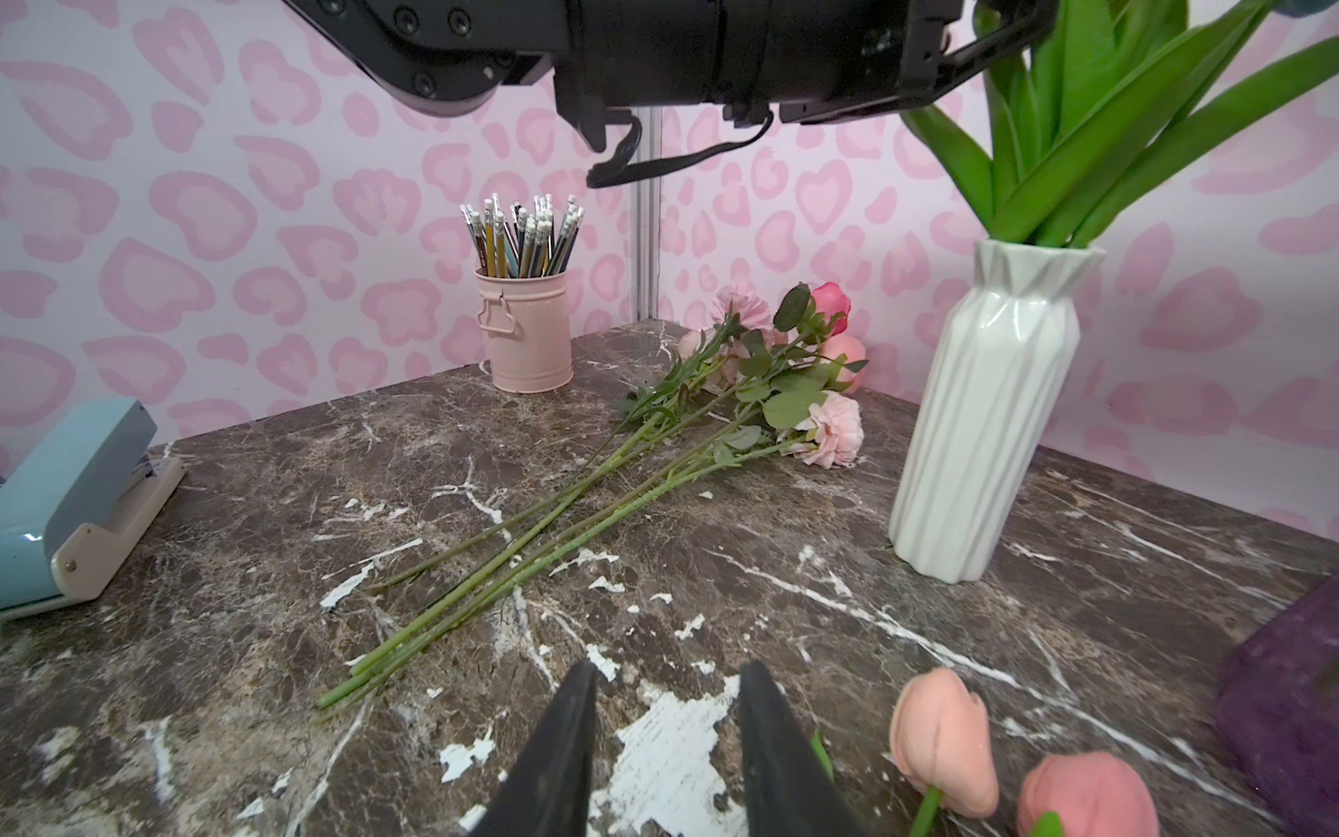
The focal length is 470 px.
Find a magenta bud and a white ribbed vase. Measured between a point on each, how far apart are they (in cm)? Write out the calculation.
Magenta bud: at (833, 303), depth ≈ 48.4 cm
White ribbed vase: at (993, 405), depth ≈ 23.7 cm
Offset in the image plane ≈ 10.6 cm
Depth offset = 48.4 - 23.7 = 24.7 cm
Distance = sqrt(offset in the image plane^2 + depth offset^2) = sqrt(10.6^2 + 24.7^2) = 26.9 cm
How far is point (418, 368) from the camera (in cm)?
61.2
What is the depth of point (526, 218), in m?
0.434
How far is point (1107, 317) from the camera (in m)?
0.414
